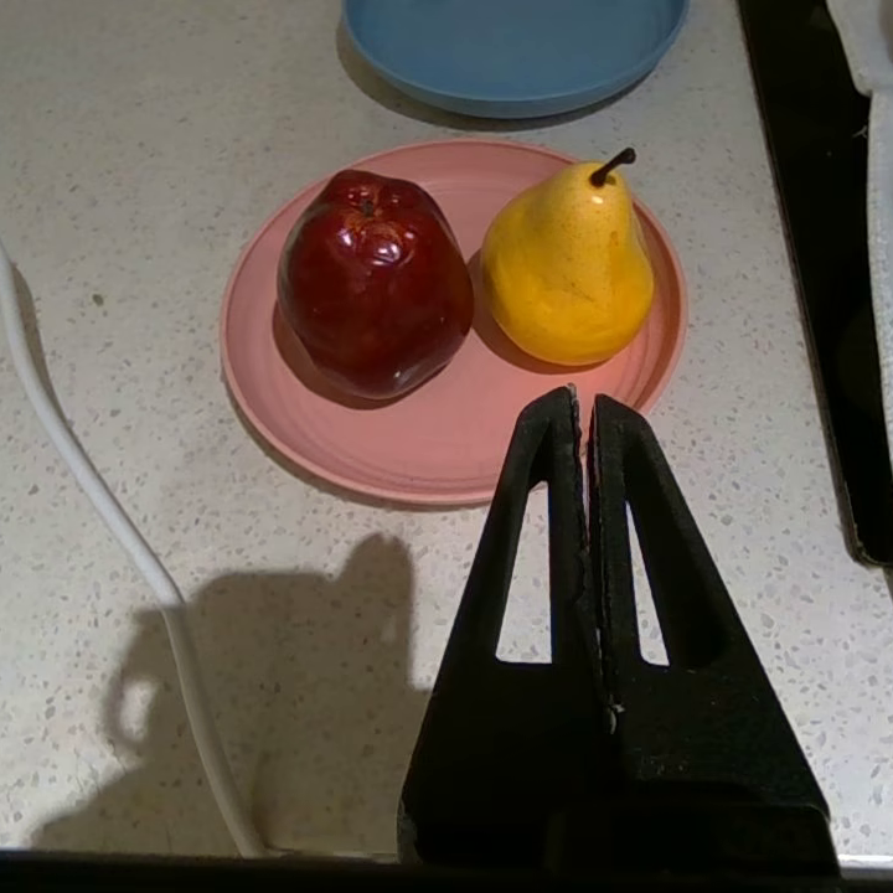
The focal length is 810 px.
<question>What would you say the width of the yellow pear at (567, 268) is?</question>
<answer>I'd say 66 mm.</answer>
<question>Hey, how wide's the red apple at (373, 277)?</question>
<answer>It measures about 69 mm.</answer>
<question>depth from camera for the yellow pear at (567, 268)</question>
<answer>The camera is 312 mm from the yellow pear at (567, 268).</answer>
